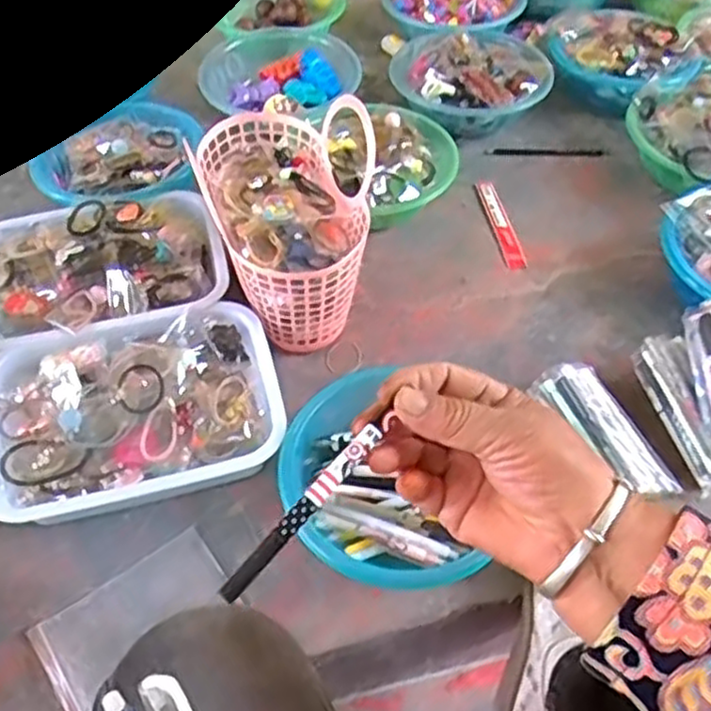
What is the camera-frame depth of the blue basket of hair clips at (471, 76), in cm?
114.2
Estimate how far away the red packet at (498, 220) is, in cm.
100.5
